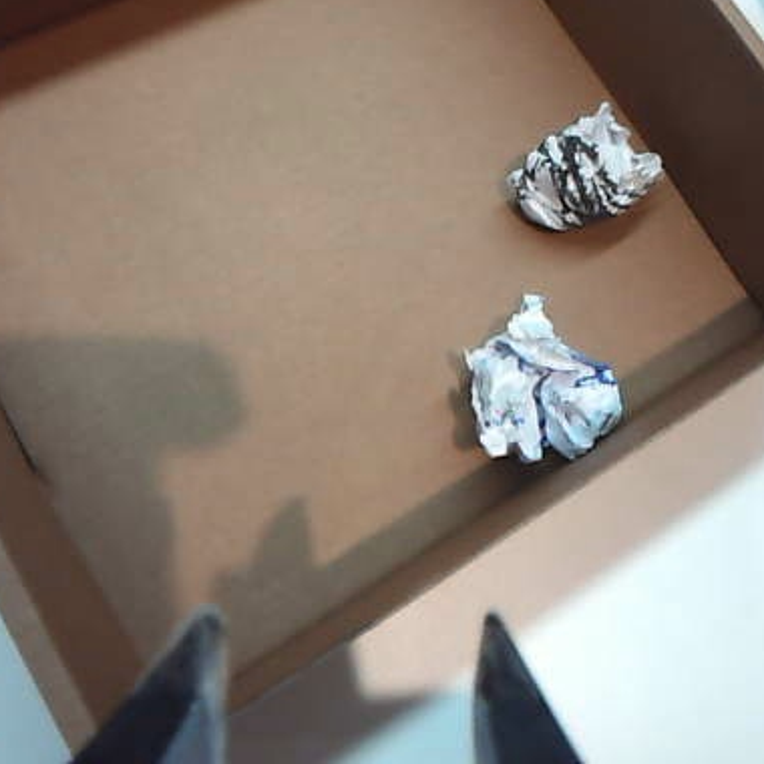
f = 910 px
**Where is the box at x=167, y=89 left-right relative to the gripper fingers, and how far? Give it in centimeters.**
Left: 7.2 centimeters

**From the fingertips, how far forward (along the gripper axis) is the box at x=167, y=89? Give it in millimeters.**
195 millimeters

